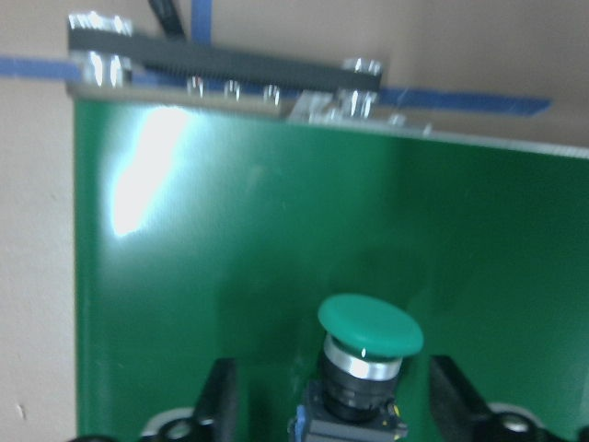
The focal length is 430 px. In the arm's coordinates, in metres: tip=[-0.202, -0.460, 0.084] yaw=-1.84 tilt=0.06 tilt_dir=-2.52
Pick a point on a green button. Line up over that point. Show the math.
Green button: at (364, 322)
Where the gripper would land: (330, 375)
Error right in the picture ~ 0.011 m
Error up in the picture ~ 0.023 m
Picture right, in the arm's axes = (cos(yaw), sin(yaw)) = (cos(-1.84), sin(-1.84)) = (-0.266, -0.964)
Picture up, in the arm's axes = (-sin(yaw), cos(yaw)) = (0.964, -0.266)
Move = error right * picture right + error up * picture up = 0.011 * (-0.266, -0.964) + 0.023 * (0.964, -0.266) = (0.019, -0.017) m
Goal = tip + move = (-0.202, -0.460) + (0.019, -0.017) = (-0.183, -0.477) m
Length of the move = sqrt(0.019**2 + (-0.017)**2) = 0.025 m
Lined up already (within 0.02 m)? 0.025 >= 0.02, so no
